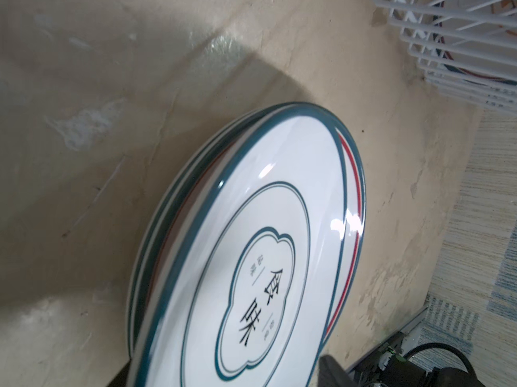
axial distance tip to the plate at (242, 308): 2.3 inches.
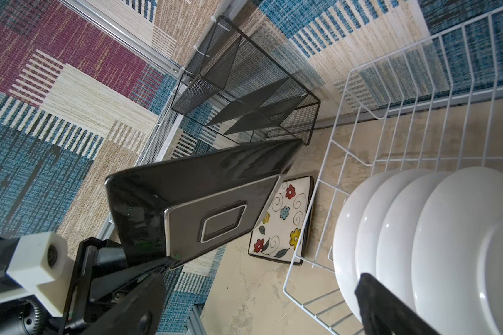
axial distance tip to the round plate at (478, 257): 2.4 inches.
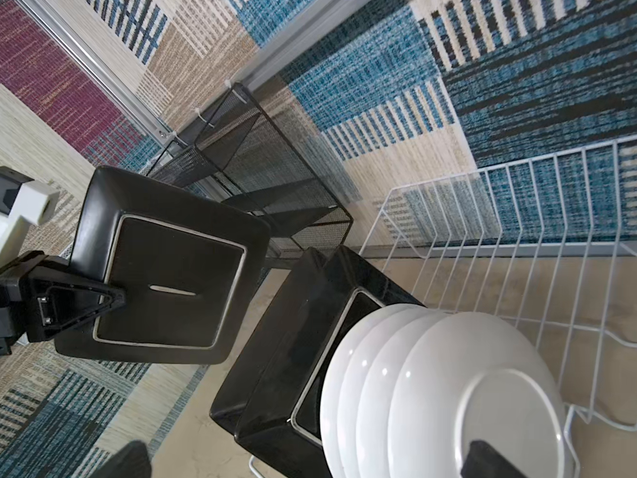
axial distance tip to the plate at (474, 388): 5.1 inches.
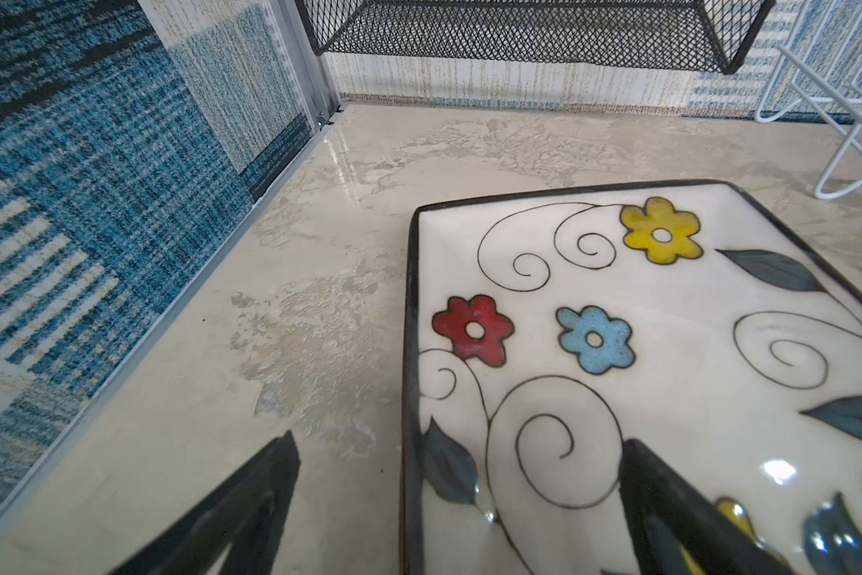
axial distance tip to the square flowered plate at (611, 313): 3.0 inches.
